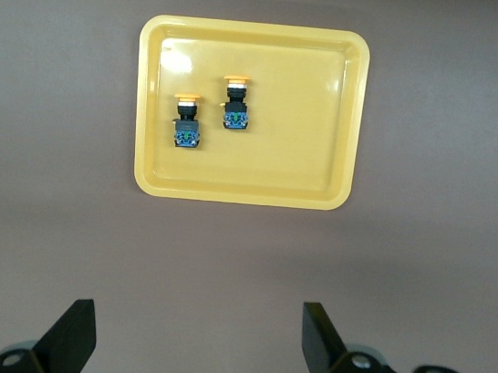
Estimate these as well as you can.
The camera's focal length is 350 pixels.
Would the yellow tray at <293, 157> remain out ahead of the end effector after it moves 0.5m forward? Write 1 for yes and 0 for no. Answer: 0
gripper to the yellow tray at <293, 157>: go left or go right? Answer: right
